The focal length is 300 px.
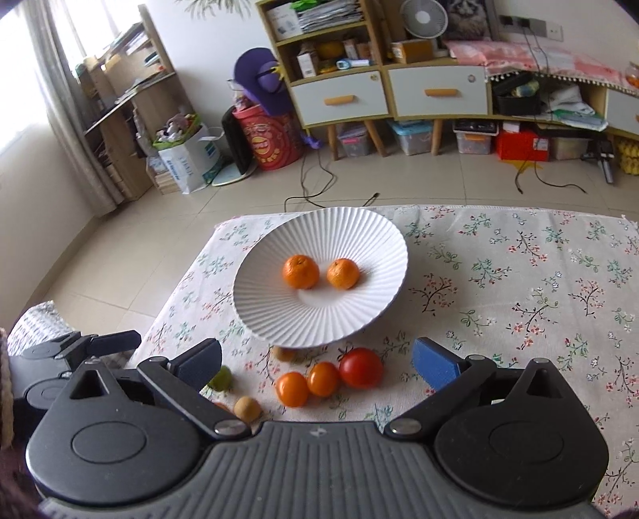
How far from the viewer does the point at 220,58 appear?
1175 millimetres

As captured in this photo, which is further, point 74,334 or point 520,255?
point 520,255

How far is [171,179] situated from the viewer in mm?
1587

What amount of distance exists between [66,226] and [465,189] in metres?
2.464

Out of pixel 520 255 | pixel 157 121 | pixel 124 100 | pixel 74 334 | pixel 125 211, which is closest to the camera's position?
pixel 74 334

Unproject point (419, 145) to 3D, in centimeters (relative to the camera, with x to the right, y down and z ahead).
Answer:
(42.2, -51.6, 109.6)

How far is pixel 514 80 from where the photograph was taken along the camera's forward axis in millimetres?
694

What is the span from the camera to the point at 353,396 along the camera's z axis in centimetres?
26.1

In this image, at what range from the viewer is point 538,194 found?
78.2 cm

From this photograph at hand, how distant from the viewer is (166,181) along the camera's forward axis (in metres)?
1.609

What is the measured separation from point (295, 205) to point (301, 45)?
0.691m

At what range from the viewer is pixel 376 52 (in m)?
0.827

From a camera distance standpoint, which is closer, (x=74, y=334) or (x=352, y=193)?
(x=74, y=334)

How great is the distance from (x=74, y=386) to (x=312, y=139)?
1.322 m

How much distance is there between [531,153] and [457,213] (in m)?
0.901

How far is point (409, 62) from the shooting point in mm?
811

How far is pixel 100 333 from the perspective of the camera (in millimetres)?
965

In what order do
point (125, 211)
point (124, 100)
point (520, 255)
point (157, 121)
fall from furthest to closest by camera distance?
point (125, 211)
point (157, 121)
point (124, 100)
point (520, 255)

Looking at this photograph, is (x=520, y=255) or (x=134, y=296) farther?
(x=134, y=296)

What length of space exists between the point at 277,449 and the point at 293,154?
4.709ft

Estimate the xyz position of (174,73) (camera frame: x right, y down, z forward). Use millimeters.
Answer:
(-829, -1153, 1300)

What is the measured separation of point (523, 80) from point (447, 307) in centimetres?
98.3

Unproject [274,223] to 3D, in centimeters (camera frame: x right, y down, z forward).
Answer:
(-7.0, -7.9, 48.8)
